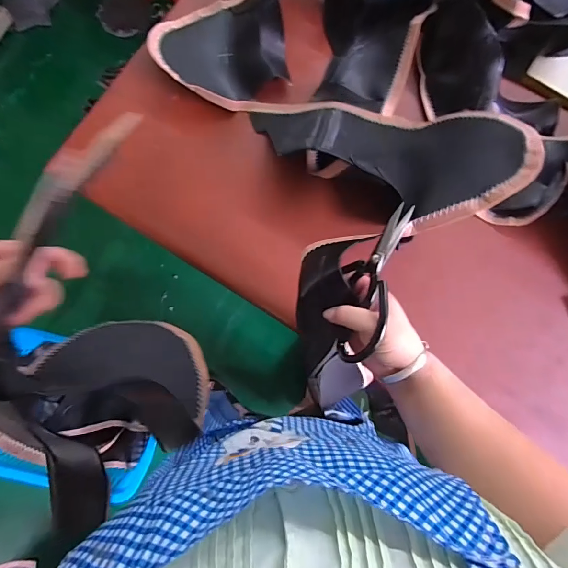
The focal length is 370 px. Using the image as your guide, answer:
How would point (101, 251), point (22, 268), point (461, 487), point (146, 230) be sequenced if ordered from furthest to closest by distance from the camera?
point (101, 251) → point (146, 230) → point (22, 268) → point (461, 487)

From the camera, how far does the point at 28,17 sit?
1.41 meters

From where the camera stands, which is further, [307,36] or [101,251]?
[101,251]

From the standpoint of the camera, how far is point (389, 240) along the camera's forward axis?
37.2 cm

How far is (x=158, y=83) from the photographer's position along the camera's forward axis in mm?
572

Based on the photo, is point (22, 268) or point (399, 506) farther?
point (22, 268)

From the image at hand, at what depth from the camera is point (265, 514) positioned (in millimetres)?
209

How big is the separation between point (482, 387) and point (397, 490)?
43.3cm

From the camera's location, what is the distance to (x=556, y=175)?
576mm

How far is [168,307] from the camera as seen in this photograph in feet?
4.29

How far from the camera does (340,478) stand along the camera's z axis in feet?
0.74

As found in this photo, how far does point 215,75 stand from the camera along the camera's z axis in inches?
22.17

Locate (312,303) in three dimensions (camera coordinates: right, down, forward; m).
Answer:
(0.030, 0.018, 0.396)

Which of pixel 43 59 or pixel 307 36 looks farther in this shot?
pixel 43 59

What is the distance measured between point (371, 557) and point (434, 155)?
42.7 cm

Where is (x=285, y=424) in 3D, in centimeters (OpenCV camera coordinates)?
(0.1, 12.9, 35.7)

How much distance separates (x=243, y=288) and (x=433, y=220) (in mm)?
286

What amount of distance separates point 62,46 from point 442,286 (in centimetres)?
178.2

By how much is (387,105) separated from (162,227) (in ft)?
1.33

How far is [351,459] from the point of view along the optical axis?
0.796 feet

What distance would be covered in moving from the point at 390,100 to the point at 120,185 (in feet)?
1.45

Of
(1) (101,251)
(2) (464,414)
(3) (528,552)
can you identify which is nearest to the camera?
(3) (528,552)

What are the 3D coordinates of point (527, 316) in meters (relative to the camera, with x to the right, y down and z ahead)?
(0.360, 0.045, 0.566)
